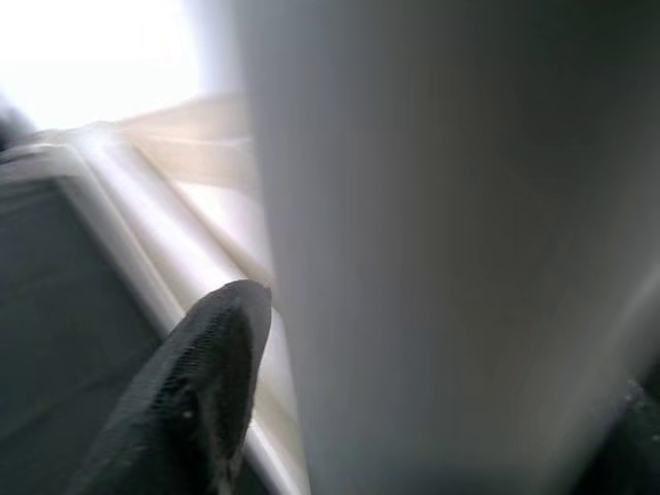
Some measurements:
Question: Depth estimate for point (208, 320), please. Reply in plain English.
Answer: From where the picture was taken, point (208, 320) is about 75 millimetres away.

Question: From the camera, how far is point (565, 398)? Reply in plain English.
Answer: From where the picture was taken, point (565, 398) is about 84 millimetres away.

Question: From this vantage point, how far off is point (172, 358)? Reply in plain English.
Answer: The depth of point (172, 358) is 65 millimetres.

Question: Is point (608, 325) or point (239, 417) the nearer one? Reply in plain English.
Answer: Comparing point (608, 325) and point (239, 417), the smaller distance from the camera belongs to point (239, 417).

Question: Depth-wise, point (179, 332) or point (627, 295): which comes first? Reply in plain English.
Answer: For point (179, 332) versus point (627, 295), closer to the camera is point (179, 332).

